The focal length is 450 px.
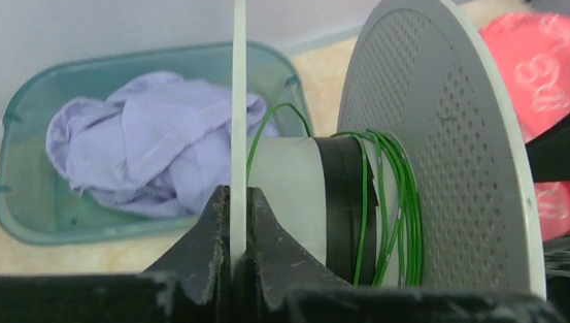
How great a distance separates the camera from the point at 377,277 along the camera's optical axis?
0.15m

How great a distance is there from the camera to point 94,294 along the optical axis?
0.107 ft

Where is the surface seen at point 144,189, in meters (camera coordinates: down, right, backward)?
(0.033, -0.166, -0.513)

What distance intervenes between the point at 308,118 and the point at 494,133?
0.44 meters

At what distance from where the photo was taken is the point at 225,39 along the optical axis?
2.140 feet

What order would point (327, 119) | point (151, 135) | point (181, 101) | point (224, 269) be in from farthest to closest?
point (327, 119), point (181, 101), point (151, 135), point (224, 269)

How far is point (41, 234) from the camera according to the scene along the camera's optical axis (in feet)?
1.44

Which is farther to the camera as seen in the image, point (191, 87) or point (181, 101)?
point (191, 87)

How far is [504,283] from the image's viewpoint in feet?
0.36

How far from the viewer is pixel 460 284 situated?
5.01 inches

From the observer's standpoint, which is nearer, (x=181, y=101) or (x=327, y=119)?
(x=181, y=101)

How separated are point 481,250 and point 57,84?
0.57 m

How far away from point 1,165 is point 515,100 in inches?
23.47

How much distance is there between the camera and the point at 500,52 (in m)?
0.55

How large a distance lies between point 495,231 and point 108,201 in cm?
49.2

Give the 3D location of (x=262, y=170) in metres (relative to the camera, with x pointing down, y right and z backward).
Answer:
(0.003, -0.008, -0.157)

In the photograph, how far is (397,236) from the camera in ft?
0.49

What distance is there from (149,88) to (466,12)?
0.54m

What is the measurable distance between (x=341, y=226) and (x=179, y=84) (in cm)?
46.8

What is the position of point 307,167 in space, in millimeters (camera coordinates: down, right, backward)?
(2, 7, -160)

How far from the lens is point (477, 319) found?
34mm

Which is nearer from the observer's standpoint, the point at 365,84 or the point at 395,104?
the point at 395,104

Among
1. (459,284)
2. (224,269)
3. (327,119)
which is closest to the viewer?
(224,269)
